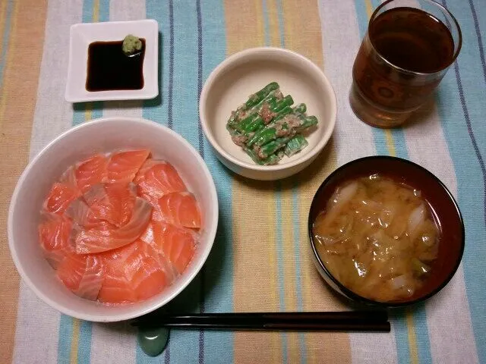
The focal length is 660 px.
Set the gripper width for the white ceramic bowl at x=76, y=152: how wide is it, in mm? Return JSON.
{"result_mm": 158}
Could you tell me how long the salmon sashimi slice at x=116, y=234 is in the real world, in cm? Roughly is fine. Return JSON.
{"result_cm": 6}
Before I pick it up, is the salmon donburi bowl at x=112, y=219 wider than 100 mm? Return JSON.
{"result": true}
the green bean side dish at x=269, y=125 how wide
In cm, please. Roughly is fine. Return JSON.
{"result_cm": 8}
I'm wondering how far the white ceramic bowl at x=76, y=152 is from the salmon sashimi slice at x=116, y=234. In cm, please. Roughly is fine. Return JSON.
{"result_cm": 8}
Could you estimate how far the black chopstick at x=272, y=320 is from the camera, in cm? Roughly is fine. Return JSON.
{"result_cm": 52}
